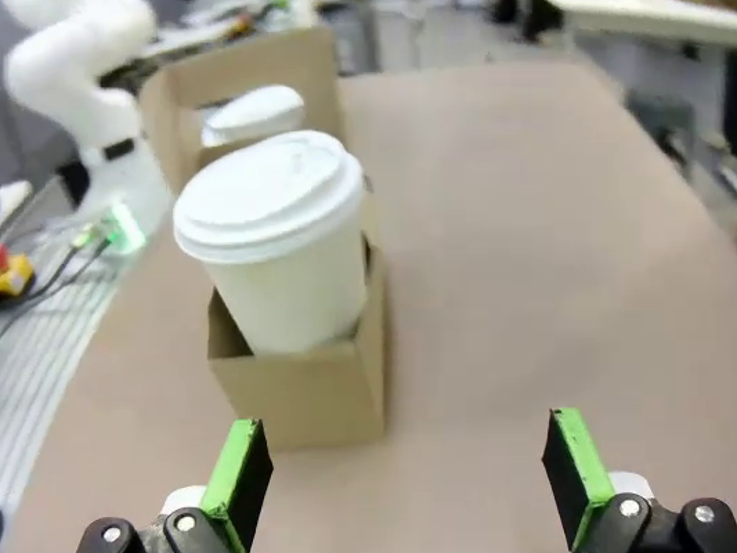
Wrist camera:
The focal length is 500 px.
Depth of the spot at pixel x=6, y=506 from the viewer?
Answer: Estimated at 45.6 centimetres.
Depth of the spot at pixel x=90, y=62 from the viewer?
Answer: Estimated at 60.5 centimetres.
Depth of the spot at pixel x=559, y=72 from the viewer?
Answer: Estimated at 75.5 centimetres.
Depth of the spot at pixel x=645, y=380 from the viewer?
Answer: Estimated at 29.6 centimetres.
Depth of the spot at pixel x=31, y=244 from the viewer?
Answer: Estimated at 91.8 centimetres.
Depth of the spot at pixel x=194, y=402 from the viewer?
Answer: Estimated at 34.7 centimetres.
